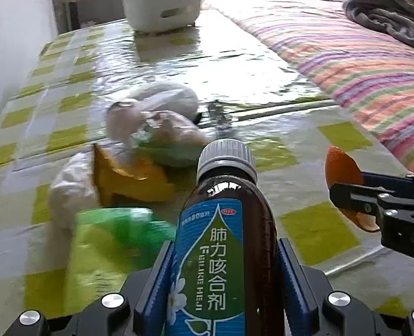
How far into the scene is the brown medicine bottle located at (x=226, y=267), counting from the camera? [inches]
3 in
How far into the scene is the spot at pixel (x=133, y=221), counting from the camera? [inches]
7 in
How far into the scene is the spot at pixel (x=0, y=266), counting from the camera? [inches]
8 in
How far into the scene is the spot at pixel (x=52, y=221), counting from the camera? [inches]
10 in
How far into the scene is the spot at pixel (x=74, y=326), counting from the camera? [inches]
3 in
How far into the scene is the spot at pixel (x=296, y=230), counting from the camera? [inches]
9 in
